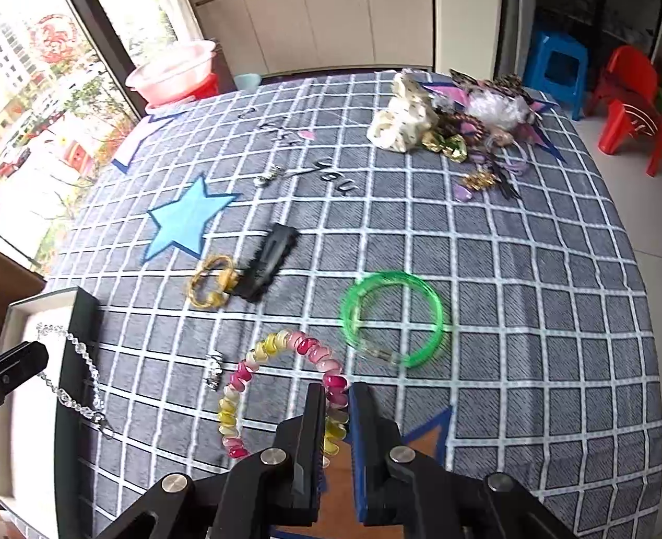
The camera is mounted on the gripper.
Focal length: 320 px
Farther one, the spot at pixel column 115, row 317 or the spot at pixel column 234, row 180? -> spot at pixel column 234, row 180
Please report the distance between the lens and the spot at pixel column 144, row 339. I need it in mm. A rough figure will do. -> 271
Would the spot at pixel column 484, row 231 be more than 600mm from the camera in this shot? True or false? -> false
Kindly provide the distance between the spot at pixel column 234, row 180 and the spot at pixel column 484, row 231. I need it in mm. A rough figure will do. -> 276
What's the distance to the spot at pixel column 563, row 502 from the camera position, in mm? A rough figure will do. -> 143
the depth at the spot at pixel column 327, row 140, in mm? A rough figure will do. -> 367
